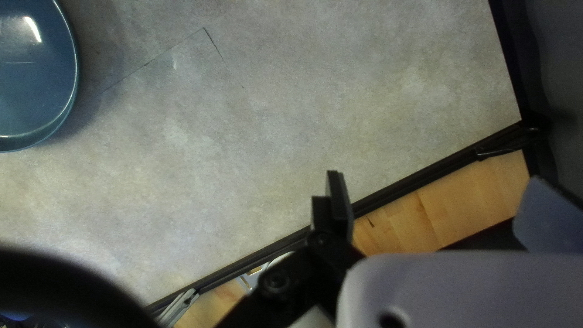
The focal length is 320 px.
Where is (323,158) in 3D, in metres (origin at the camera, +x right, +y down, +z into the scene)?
(0.050, -0.004, 0.439)

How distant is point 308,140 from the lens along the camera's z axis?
429mm

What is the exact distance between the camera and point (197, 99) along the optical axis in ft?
1.319

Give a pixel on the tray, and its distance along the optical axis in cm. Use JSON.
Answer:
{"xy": [36, 91], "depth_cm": 39.1}

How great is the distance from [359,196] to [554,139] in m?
0.254

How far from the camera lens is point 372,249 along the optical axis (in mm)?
511

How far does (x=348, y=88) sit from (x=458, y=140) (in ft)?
0.564

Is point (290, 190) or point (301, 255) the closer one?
point (301, 255)

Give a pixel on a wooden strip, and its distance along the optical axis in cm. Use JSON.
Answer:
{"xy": [467, 206], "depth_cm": 48.3}

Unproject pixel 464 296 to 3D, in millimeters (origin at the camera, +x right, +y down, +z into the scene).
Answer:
(37, 28, 66)

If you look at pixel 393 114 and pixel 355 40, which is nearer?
pixel 355 40

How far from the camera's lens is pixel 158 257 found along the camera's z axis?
492 millimetres

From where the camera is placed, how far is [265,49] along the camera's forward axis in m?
0.383

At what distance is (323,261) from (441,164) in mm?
405

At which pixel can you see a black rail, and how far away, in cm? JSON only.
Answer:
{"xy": [431, 173], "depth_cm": 44.7}

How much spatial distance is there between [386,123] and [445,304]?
38.0 centimetres

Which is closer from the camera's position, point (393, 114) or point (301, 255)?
point (301, 255)

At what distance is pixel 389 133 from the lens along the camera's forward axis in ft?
1.410

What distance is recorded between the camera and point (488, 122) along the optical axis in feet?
1.408

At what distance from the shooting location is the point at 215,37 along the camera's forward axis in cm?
37.6
